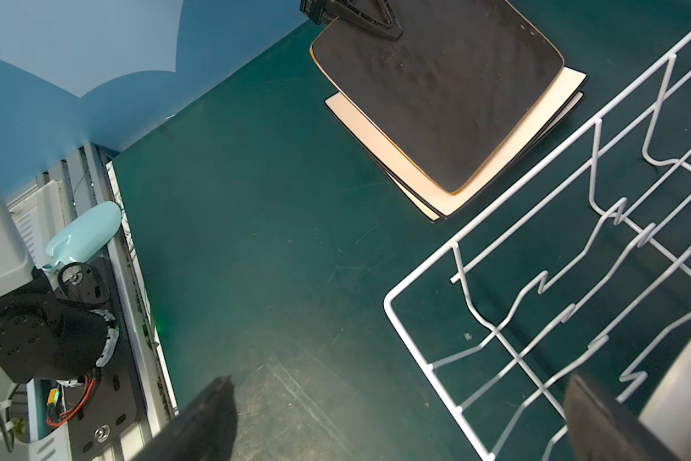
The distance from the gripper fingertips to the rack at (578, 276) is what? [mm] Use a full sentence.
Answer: From the fingertips, the distance to the rack at (578, 276) comes to 291 mm.
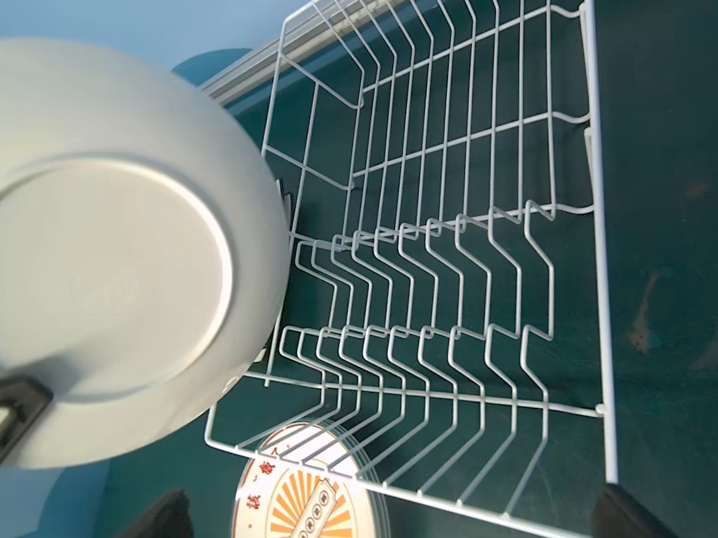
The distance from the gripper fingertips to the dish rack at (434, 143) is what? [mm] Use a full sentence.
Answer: From the fingertips, the distance to the dish rack at (434, 143) comes to 387 mm.
